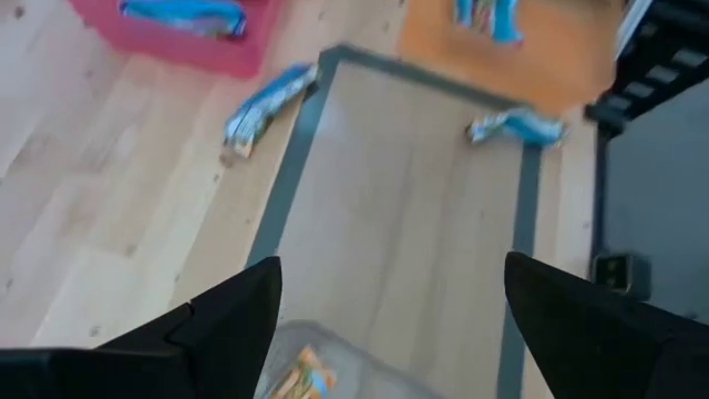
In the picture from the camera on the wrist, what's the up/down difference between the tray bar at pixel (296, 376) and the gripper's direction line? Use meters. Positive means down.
+0.189

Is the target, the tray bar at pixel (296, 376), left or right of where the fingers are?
left

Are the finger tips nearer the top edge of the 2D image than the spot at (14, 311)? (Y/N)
Y

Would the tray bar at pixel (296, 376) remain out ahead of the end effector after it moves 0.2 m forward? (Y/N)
N

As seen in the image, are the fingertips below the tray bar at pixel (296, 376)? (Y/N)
N

